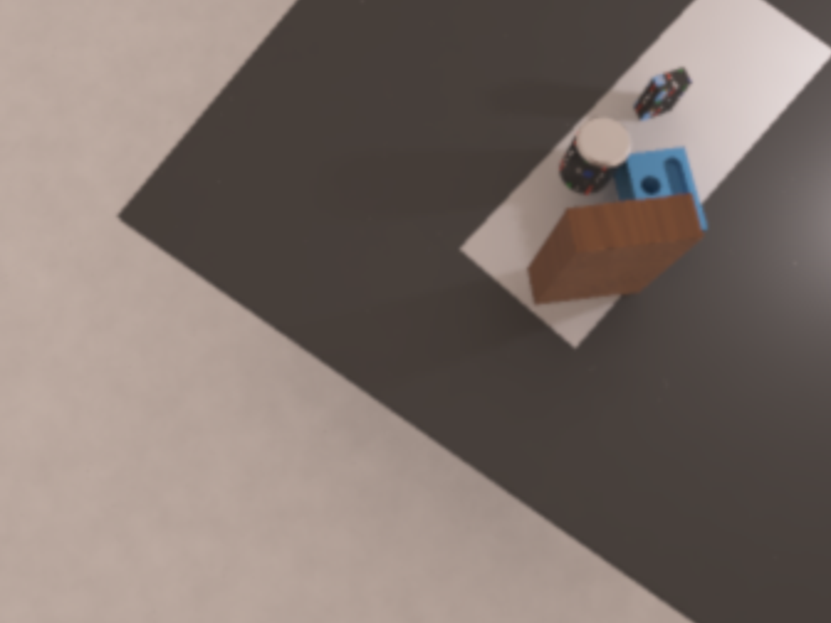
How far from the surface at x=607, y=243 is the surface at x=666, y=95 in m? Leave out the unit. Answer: 0.36
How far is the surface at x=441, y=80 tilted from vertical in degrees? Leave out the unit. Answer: 90
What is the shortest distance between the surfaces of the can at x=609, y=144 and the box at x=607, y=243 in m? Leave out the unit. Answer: 0.10
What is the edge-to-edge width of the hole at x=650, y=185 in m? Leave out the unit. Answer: 0.03
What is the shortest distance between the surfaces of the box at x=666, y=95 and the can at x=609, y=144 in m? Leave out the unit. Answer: 0.08
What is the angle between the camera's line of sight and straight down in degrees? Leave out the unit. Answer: 15
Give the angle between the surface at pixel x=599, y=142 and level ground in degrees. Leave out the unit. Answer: 0
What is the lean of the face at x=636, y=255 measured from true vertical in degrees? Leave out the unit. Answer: 1
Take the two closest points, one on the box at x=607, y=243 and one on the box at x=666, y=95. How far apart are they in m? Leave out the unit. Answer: 0.21
